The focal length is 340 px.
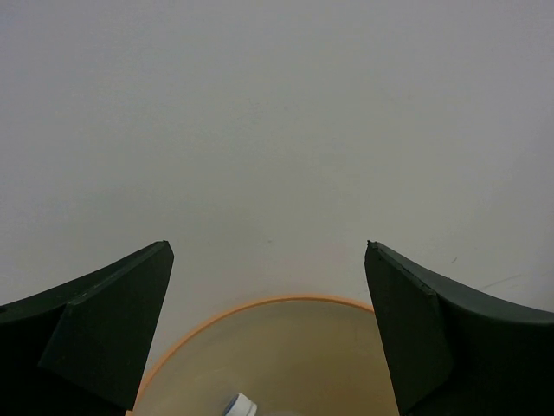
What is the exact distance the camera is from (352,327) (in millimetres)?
309

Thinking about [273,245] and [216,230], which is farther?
[273,245]

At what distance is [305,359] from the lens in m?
0.331

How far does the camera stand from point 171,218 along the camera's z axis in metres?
0.287

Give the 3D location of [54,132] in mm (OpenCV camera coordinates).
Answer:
(-160, -54, 238)

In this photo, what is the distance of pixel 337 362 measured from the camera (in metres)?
0.321

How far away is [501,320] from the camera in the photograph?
63 millimetres

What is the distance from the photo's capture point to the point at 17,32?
21.3 centimetres

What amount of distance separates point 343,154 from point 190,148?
0.459ft

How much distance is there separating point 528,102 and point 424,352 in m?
0.406

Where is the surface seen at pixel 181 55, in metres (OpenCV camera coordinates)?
(-0.073, -0.112, 0.248)

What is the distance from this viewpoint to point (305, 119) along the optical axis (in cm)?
29.6

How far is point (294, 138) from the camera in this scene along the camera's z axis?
0.299 meters

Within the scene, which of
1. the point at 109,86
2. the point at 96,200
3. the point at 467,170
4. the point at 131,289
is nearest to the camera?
the point at 131,289

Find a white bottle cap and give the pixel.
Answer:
(240, 405)

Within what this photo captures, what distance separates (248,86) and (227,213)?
10.9 cm

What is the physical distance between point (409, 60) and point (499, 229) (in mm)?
261

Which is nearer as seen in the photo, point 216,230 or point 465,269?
point 216,230
